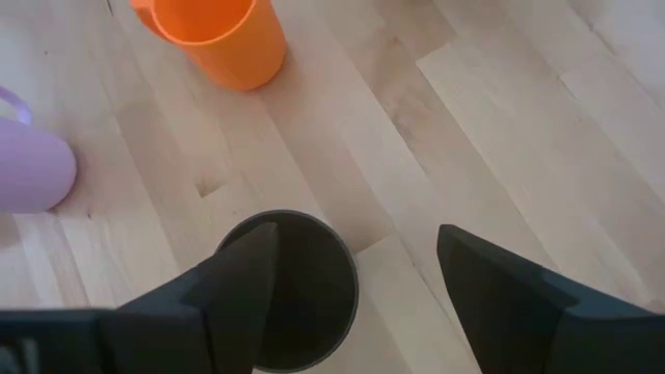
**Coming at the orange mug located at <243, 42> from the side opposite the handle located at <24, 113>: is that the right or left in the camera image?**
right

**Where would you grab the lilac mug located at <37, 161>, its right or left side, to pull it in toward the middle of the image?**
right

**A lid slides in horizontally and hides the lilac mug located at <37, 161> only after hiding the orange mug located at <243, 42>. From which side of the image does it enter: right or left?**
right

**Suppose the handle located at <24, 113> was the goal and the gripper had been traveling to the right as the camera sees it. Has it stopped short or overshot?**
overshot

